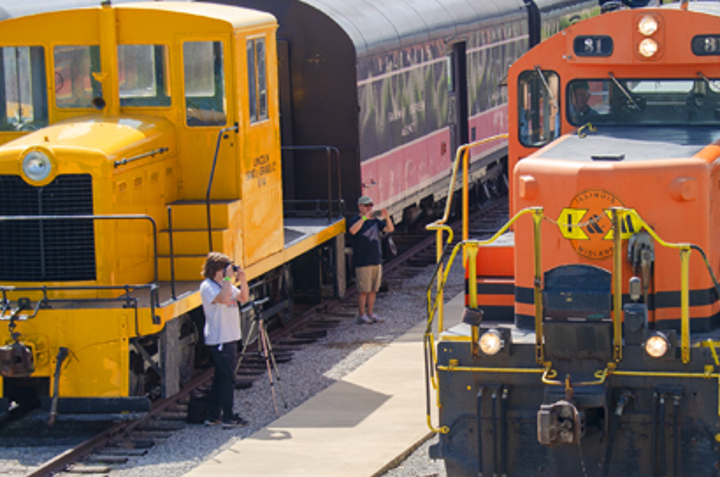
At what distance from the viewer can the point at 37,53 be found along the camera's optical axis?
16.5 metres

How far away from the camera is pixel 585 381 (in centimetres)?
1169

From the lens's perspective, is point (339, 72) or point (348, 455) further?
point (339, 72)

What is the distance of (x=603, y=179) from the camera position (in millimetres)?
11622

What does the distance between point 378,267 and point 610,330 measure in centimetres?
780

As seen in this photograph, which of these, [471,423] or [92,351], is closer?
[471,423]

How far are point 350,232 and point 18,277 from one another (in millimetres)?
5309

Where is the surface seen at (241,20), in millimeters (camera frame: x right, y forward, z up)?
(-1169, 16973, 2180)

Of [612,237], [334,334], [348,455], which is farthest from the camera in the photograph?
[334,334]

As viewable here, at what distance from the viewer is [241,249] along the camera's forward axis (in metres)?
16.9

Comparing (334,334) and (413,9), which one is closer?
(334,334)

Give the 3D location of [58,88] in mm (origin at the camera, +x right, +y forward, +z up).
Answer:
(-2865, 16548, 1442)

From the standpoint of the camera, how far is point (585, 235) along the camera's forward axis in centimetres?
1162

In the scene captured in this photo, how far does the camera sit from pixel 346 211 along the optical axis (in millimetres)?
20185

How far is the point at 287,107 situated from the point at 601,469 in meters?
9.21

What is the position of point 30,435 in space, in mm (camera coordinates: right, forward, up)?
(-2946, 15618, -1782)

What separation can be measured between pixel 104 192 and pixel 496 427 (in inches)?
196

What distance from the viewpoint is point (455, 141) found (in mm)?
24762

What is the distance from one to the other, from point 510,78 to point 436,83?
33.9 ft

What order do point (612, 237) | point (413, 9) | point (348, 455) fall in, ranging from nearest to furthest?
point (612, 237) → point (348, 455) → point (413, 9)

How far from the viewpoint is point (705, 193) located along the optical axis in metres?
11.5

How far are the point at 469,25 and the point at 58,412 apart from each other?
11.7 meters

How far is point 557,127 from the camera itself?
510 inches
